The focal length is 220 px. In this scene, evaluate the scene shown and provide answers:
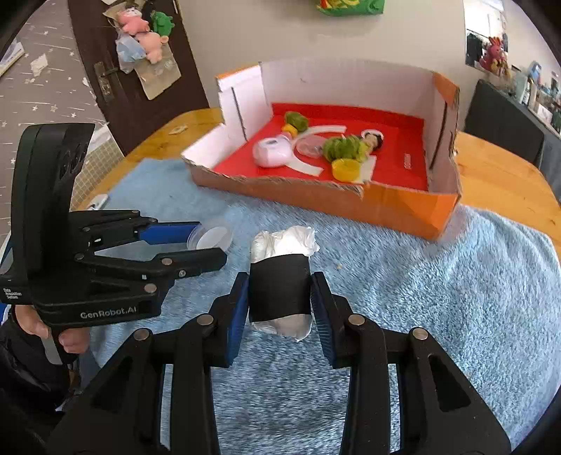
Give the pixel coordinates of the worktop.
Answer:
[508, 182]

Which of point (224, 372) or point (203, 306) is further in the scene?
point (203, 306)

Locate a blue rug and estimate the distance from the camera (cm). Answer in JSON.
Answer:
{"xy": [438, 280], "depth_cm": 12.6}

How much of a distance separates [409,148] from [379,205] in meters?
0.160

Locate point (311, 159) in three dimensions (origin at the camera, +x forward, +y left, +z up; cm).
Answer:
(24.5, -3.9, 7.5)

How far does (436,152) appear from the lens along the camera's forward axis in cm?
18.9

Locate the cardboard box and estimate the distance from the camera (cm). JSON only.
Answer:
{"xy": [351, 207], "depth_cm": 16.0}

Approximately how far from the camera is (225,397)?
10.5 cm

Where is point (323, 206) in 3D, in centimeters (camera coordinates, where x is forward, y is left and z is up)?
(17.7, -3.7, 1.4)

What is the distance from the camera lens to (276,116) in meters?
0.348

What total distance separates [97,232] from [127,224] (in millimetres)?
28

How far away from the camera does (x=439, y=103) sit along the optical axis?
17.0cm

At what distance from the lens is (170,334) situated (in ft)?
0.224

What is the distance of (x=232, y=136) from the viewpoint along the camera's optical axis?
0.962 ft

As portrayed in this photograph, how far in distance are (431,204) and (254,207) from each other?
15.7 cm

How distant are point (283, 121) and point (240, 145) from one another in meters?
0.085

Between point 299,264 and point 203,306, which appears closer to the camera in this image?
point 299,264

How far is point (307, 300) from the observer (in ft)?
0.340

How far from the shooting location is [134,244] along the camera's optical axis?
0.214 m

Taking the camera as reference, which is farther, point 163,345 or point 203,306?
point 203,306
